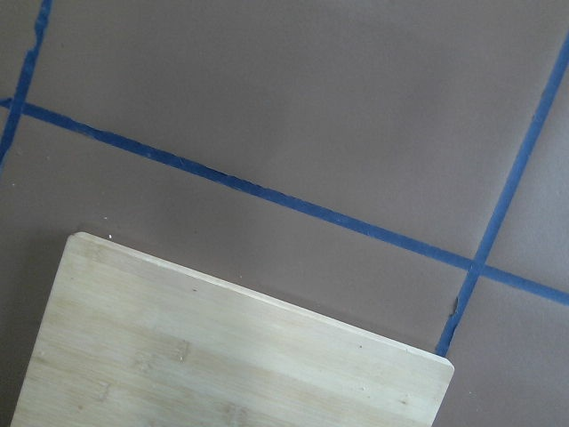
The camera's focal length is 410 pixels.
1. The surface at (231, 396) is how far from the camera?
The depth is 34.4 cm.
2. The surface at (399, 290) is how far from the camera?
The depth is 35.8 cm.
3. The surface at (460, 337) is how far from the camera?
The depth is 36.0 cm.
4. The surface at (418, 354) is how far from the camera?
The depth is 35.0 cm.
5. The surface at (240, 299) is how far from the camera?
The depth is 34.5 cm.
6. The surface at (140, 147) is how far from the camera?
The depth is 34.5 cm.
7. I'd like to know the distance between the surface at (399, 290) and the surface at (240, 299).
roughly 13.8 cm
8. what is distance of the surface at (230, 118) to the camera
Around 34.6 cm.
